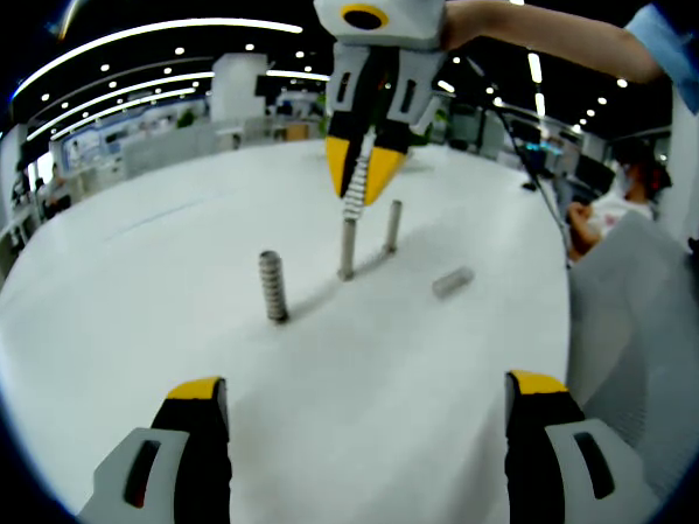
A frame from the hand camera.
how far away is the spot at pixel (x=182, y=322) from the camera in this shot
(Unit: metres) 0.166 metres or so.
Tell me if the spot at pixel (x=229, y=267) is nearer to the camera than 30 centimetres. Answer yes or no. Yes
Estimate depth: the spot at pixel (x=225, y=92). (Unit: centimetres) The camera is 355.2 centimetres from the spot at pixel (x=225, y=92).
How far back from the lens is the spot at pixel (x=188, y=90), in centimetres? Maybe 350.2 centimetres.
